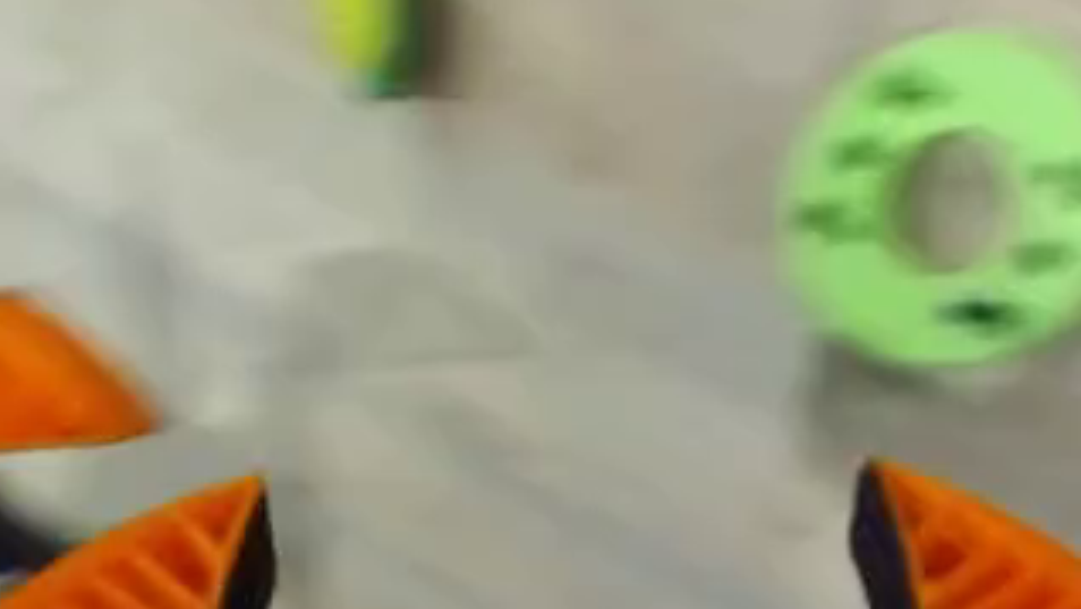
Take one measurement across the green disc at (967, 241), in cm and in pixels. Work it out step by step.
Physical size ≈ 8.6 cm
Edge pixels: (967, 32), (967, 362)
Apparent size = 362 − 32 = 330 px
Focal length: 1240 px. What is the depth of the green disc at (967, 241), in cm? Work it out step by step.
Distance from the camera = focal length × physical size / apparent size = 1240 × 8.6 / 330 = 32.3 cm
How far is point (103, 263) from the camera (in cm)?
52.8
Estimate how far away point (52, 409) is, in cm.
29.4
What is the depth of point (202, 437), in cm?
51.3
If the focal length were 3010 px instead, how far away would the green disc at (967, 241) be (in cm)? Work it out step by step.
Distance from the camera = focal length × physical size / apparent size = 3010 × 8.6 / 330 = 78.4 cm
